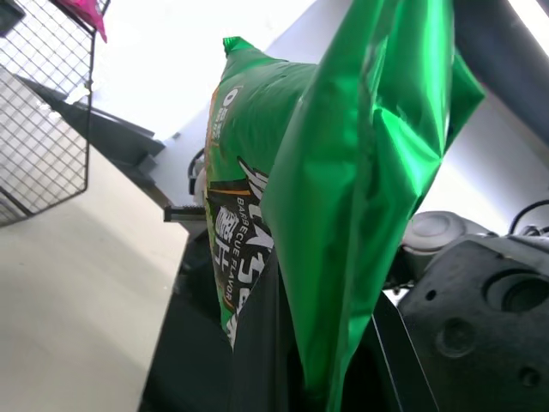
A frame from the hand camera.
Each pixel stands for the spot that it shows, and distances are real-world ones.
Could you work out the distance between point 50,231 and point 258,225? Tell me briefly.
Roughly 0.383 m.
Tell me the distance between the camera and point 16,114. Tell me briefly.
Point 16,114 sits about 0.556 m away.
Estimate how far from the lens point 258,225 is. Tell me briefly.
Roughly 0.118 m from the viewpoint.
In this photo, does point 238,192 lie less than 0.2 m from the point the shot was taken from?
Yes.
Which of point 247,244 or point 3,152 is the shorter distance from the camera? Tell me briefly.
Point 247,244 is closest.
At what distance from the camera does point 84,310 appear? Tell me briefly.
Its depth is about 0.346 m.
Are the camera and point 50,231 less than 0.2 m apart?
No.
